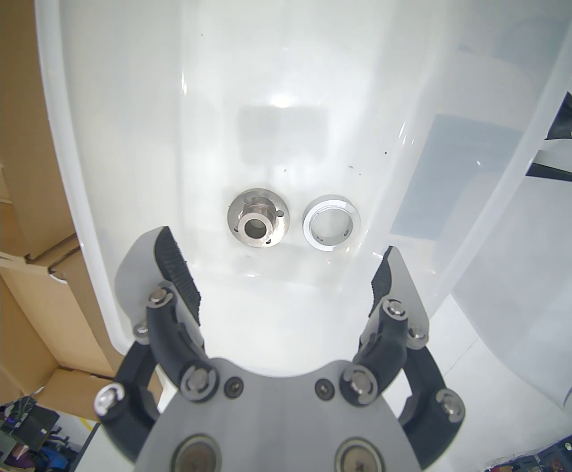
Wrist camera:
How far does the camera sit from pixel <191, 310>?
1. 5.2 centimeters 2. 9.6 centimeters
2
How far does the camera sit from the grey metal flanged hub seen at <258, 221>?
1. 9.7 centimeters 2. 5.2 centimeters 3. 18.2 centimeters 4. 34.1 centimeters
3
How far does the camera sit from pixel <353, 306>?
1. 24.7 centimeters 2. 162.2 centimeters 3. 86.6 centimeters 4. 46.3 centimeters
1
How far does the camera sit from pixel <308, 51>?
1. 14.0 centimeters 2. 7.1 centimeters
1
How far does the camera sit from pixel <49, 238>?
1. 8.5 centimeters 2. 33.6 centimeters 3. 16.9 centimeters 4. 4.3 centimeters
3
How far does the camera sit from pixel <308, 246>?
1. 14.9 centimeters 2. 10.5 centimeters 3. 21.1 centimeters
3
